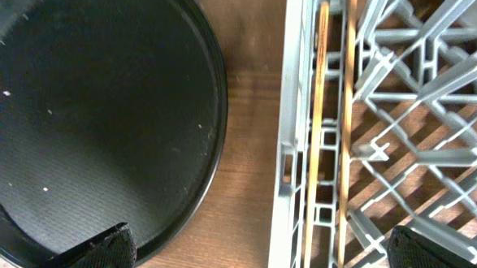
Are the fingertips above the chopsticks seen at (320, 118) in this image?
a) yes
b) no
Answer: b)
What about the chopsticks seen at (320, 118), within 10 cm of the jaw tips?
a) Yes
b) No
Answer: b)
